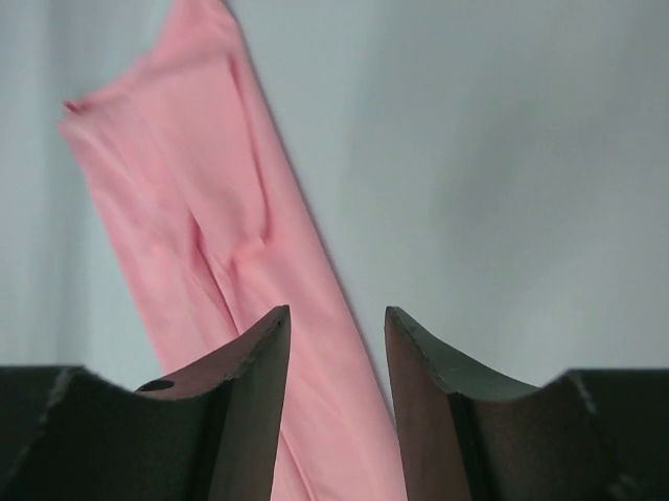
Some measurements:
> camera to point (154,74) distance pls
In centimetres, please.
around 36.9 centimetres
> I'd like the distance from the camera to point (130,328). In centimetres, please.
around 45.8 centimetres
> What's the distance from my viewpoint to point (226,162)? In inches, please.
around 13.7 inches
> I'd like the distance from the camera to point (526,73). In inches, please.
around 9.5 inches
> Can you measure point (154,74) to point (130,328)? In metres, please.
around 0.275 metres
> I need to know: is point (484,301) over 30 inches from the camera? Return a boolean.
false
